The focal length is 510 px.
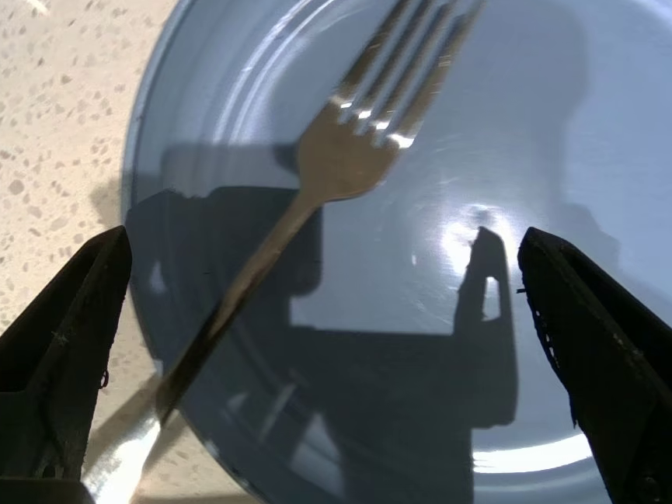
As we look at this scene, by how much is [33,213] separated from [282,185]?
0.281 ft

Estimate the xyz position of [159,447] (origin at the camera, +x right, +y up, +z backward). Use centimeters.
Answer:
(-6.0, -6.7, -16.4)

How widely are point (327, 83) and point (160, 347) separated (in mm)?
93

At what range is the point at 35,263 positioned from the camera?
6.33 inches

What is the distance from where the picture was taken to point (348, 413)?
15.5 cm

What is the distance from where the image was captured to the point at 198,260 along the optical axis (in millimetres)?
151

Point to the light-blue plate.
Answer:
(594, 137)

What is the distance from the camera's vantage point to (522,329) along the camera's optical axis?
0.506 feet

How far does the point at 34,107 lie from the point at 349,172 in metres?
0.108

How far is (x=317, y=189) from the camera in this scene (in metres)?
0.154

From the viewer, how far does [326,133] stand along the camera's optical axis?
0.155 m

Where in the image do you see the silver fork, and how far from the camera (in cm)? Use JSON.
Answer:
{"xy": [337, 149], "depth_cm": 15.4}

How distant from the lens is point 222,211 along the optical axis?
0.505ft

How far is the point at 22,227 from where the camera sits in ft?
0.528

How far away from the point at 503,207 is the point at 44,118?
15.0cm

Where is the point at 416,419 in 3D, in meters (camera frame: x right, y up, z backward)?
(0.024, -0.051, -0.155)
